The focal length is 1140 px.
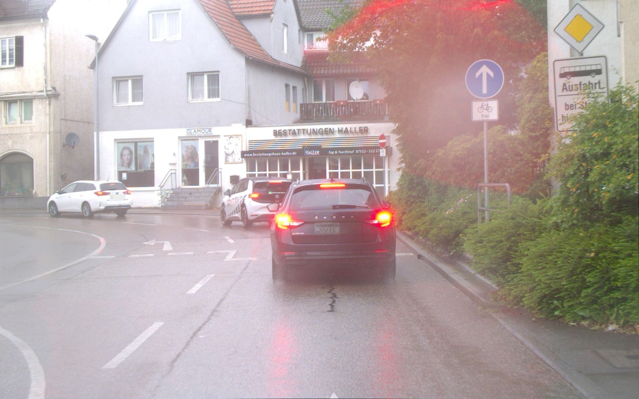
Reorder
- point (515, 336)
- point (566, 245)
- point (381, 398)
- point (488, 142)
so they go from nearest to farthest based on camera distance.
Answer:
point (381, 398) < point (515, 336) < point (566, 245) < point (488, 142)

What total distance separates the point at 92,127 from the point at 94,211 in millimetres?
13528

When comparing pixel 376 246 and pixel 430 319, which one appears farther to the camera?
pixel 376 246

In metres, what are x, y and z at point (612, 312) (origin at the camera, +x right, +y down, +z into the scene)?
(2.84, 1.11, 10.95)

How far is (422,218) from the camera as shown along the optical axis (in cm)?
2500

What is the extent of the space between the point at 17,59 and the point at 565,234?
4702 cm

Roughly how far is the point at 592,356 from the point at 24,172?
4990cm

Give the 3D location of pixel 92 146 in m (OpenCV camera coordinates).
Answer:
(-11.41, -2.49, 57.86)

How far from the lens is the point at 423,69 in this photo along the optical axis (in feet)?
85.0

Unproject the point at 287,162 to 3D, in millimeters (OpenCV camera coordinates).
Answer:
(-1323, -1454, 50155)

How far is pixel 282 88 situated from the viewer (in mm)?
54714

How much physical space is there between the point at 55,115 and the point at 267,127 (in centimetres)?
1124

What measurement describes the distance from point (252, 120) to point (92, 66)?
37.5 ft

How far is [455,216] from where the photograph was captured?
63.2 ft

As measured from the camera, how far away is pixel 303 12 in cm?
5919

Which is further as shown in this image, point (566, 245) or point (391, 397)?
point (566, 245)

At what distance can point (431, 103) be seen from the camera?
25861 mm

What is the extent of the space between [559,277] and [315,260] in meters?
4.44

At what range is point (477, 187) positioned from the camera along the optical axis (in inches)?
785

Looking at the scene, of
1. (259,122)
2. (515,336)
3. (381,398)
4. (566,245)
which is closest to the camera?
(381,398)

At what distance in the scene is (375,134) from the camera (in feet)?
162

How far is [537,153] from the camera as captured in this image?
71.2 ft

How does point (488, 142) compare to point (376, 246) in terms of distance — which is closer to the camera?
point (376, 246)
